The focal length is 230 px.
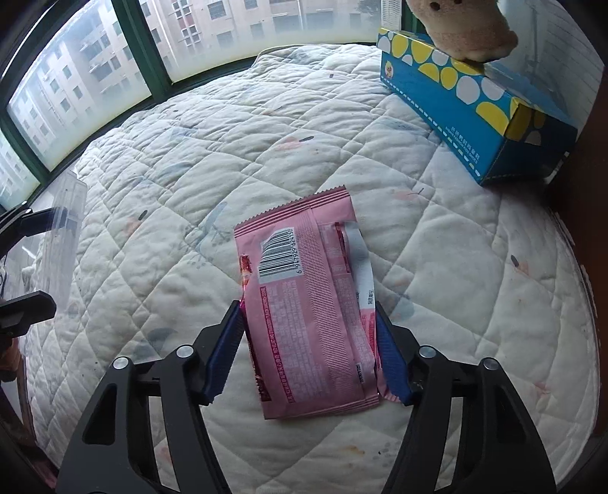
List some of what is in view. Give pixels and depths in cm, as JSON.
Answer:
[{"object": "pink wrapper", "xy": [307, 296], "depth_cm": 11.4}]

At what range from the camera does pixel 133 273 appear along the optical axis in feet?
0.54

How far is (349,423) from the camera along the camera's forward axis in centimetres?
9.7

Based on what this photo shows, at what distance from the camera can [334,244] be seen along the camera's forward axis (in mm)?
124

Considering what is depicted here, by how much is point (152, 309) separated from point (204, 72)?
1.720ft

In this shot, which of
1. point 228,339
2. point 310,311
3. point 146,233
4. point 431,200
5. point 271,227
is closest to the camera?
point 228,339

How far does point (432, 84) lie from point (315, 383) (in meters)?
0.26

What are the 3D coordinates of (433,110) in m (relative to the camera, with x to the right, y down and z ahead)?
(0.127, -0.136, 0.181)

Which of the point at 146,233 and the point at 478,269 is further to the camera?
the point at 146,233

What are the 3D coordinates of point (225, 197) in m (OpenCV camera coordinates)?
(-0.069, -0.041, 0.188)

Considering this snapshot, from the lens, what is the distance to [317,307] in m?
0.11

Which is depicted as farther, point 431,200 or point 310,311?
point 431,200

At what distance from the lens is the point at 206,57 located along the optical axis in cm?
36.7

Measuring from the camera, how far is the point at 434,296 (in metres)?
0.12

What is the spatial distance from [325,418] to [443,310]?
92 mm

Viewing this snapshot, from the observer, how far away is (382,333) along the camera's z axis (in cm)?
9.6

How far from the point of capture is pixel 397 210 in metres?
0.16

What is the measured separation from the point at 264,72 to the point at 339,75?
14.5 cm
